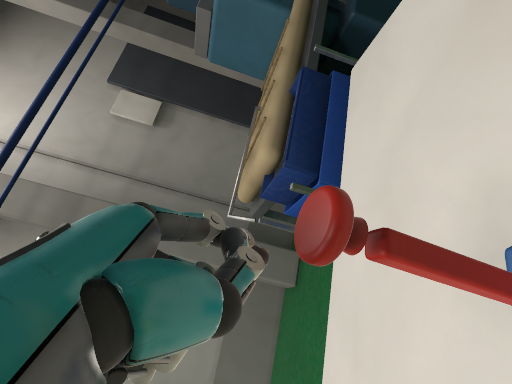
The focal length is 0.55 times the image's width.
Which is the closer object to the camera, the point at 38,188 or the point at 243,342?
the point at 38,188

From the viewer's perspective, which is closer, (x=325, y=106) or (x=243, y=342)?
(x=325, y=106)

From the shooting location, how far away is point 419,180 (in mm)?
416

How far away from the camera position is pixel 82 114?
3.356 metres

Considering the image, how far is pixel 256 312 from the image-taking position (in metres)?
3.010

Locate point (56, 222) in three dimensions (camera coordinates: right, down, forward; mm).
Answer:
(-1747, 267, 2530)

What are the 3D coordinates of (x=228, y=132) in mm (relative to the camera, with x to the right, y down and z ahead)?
(-356, -769, 3735)

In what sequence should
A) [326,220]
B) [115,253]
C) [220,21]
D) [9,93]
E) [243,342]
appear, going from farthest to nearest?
1. [9,93]
2. [243,342]
3. [220,21]
4. [326,220]
5. [115,253]

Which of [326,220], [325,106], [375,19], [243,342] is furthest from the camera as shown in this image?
[243,342]

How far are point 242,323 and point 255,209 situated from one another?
1.435m

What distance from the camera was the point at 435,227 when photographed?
1.191 feet

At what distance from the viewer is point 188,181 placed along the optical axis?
3372 millimetres

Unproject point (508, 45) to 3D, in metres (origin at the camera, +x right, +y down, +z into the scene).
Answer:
(0.292, -0.169, 0.334)

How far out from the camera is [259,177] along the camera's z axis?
186.4 cm

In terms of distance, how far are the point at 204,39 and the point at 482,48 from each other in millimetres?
2634

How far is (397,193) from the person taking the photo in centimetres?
45.7

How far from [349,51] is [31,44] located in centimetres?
374.2

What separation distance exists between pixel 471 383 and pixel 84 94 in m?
4.120

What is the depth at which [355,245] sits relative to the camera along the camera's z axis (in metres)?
0.118

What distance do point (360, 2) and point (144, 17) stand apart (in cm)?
241.0

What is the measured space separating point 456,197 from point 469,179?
0.97 inches

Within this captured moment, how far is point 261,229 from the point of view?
334.4 cm

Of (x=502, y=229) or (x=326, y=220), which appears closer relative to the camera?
(x=326, y=220)
